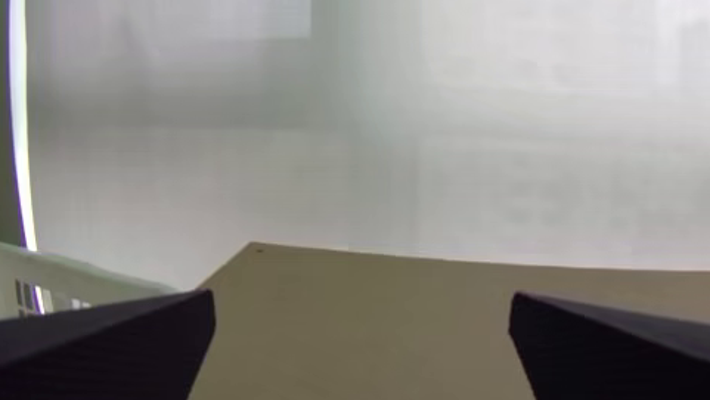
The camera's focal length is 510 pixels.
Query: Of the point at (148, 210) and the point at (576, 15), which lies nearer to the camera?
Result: Of the point at (148, 210) and the point at (576, 15), nearest the camera position is the point at (576, 15).
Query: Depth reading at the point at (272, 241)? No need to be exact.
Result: Measured from the camera, the point at (272, 241) is 650 mm away.
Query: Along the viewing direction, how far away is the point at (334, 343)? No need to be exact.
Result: As far as I can tell, the point at (334, 343) is 392 mm from the camera.
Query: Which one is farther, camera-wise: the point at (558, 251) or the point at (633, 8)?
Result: Ranking the point at (558, 251) and the point at (633, 8) by depth, the farther comes out as the point at (558, 251).
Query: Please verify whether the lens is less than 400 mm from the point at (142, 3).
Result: no
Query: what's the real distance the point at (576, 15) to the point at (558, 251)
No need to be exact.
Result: The segment joining the point at (576, 15) and the point at (558, 251) has a length of 281 mm.
